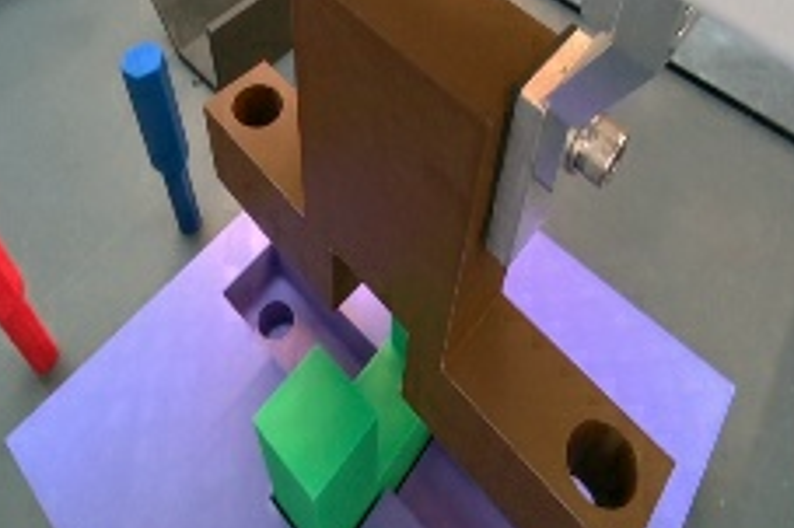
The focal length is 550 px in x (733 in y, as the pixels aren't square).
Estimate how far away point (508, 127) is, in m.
0.116
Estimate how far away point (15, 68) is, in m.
0.434
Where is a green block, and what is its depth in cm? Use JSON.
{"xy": [320, 438], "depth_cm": 17.7}
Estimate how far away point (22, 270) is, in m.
0.340
